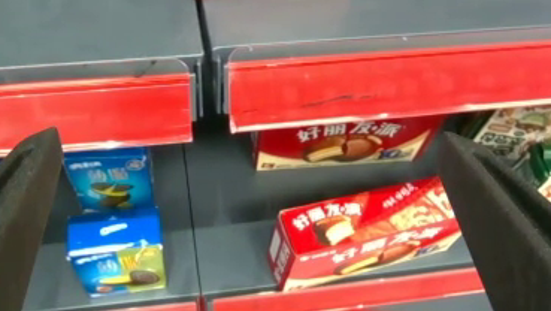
Which is nearest the camera out of the surface at 332,196 and the surface at 218,65?

surface at 218,65

Report the depth value at the surface at 84,14. (Unit: centimetres) A rough figure will do.

27

Does the surface at 478,41 or the surface at 354,214 sit farther from the camera?

surface at 354,214

The surface at 70,278 is how far from the camera, in centimetres? A rough figure will do.

61

Estimate the camera's range to the surface at 511,145. (Unit: centimetres) A rough figure will do.

69

